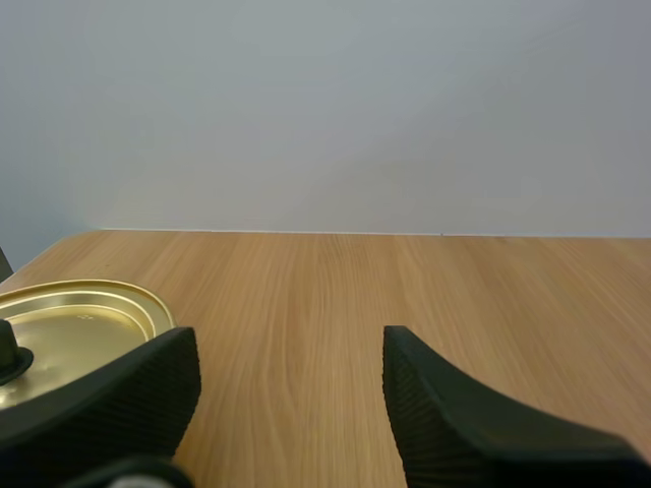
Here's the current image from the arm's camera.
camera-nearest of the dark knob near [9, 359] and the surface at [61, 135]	dark knob near [9, 359]
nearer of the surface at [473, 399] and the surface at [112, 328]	surface at [473, 399]
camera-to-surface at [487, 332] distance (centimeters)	34.0
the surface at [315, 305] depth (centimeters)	37.4
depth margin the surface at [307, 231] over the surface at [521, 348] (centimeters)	18.0
